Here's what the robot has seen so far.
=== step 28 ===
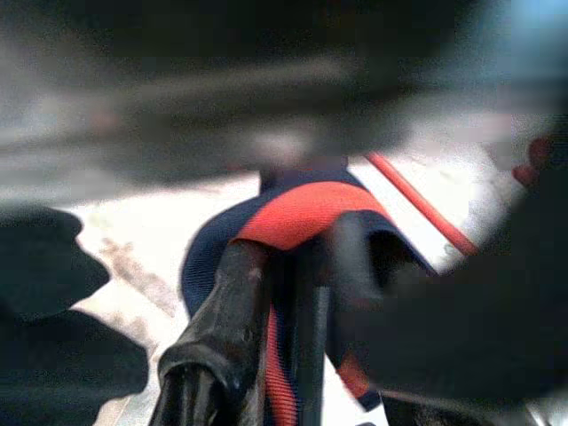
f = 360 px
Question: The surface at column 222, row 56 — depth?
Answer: 7.0 cm

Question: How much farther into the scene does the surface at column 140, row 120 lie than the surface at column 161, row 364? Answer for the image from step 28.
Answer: 2.6 cm

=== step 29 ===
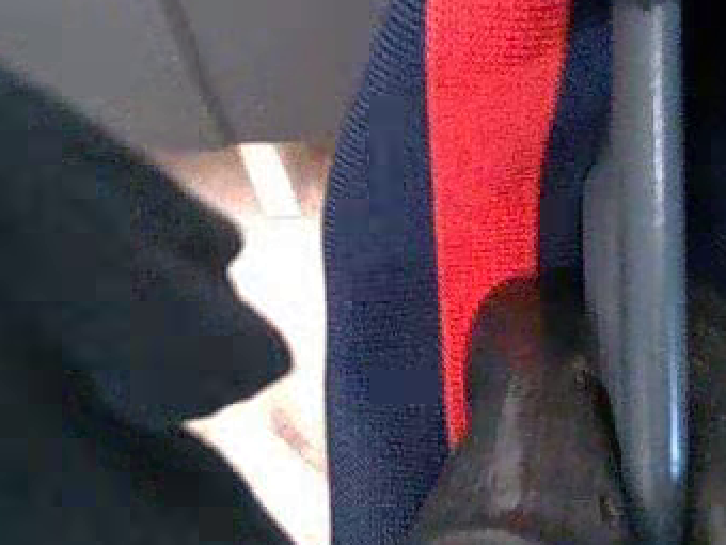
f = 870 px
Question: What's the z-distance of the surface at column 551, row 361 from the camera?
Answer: 6.9 cm

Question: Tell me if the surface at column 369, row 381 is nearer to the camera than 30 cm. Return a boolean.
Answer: true

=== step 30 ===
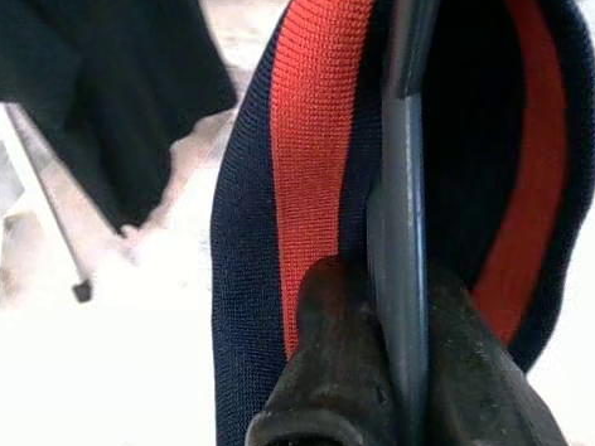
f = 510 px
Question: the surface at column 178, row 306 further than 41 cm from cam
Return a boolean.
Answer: true

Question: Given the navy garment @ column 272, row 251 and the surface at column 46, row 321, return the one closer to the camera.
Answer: the navy garment @ column 272, row 251

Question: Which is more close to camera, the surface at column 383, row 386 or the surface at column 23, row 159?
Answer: the surface at column 383, row 386

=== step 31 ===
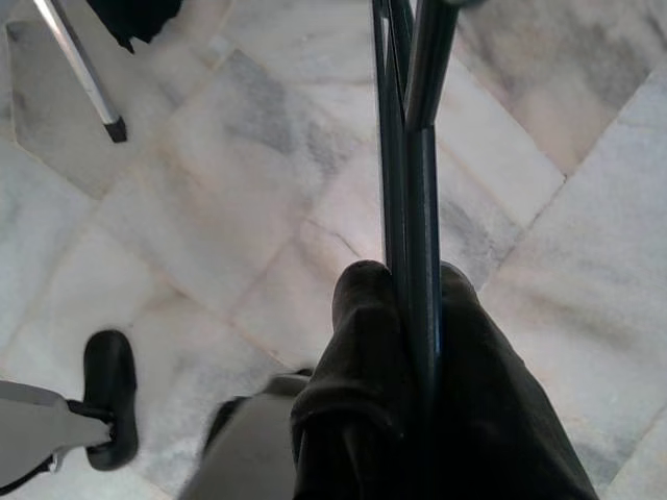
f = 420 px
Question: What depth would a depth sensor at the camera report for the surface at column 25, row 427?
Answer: 39.7 cm

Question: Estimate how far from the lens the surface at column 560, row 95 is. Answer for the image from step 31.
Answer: 70.0 cm

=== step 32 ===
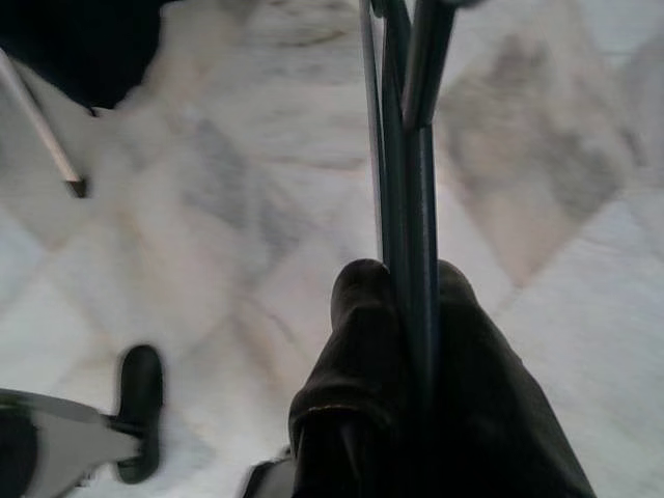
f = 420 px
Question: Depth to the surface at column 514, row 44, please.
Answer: 72.1 cm

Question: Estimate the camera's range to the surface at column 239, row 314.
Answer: 65.4 cm

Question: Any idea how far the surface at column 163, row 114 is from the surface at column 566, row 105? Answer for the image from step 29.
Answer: 84.0 cm

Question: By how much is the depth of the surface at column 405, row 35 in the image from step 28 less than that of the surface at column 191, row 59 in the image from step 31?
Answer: 61.1 cm

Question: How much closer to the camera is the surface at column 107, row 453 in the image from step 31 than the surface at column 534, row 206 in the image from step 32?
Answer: 9.2 cm

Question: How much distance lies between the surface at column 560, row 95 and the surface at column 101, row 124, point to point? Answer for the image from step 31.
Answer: 74.7 cm

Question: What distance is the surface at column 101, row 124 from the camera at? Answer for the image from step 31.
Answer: 66.5 cm

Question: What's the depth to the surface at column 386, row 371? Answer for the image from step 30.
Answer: 6.1 cm

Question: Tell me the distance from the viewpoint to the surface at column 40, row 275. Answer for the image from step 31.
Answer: 63.6 cm

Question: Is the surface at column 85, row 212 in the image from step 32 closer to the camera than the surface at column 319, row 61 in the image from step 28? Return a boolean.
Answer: false

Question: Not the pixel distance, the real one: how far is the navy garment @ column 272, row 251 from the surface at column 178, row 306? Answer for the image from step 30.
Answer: 81.0 cm

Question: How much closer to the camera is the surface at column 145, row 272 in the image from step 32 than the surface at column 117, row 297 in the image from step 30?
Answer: 23.4 cm

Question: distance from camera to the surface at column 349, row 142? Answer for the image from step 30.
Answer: 8.7 cm

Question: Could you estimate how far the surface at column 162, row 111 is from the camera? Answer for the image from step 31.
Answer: 67.1 cm

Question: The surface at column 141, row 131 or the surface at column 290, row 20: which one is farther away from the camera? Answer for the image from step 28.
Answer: the surface at column 141, row 131

